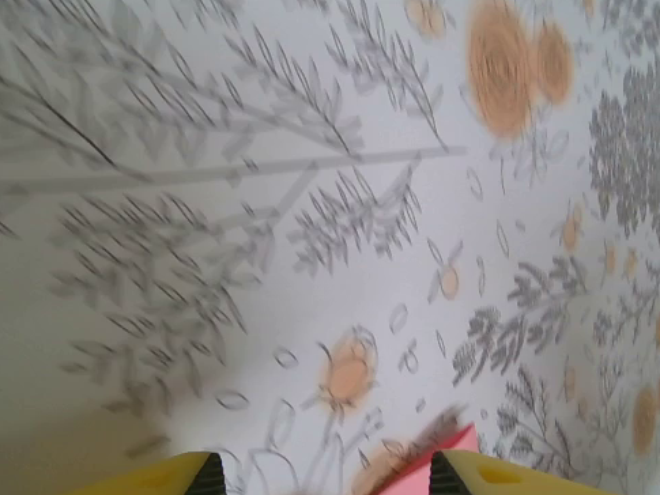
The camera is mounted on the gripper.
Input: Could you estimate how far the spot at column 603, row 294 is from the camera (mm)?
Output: I'd estimate 249mm.
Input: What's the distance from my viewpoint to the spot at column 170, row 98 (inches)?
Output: 3.9in or so.
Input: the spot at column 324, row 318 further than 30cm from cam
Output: No.
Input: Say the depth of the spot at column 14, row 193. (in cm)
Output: It's about 8.1cm away.
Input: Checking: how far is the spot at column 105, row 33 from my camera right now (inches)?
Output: I'd estimate 3.6in.
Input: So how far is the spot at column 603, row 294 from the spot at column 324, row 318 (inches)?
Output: Around 7.0in.
